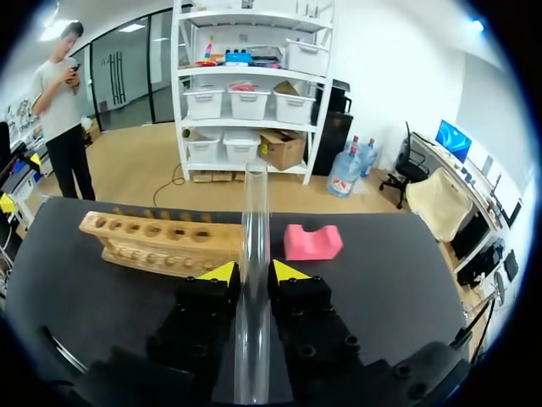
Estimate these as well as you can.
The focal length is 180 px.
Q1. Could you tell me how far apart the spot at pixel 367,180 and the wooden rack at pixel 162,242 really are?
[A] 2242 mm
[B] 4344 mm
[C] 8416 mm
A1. [A] 2242 mm

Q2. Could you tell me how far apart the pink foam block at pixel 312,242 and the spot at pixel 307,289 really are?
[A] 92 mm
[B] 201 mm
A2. [B] 201 mm

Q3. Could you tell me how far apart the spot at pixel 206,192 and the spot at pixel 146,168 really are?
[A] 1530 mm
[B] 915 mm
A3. [B] 915 mm

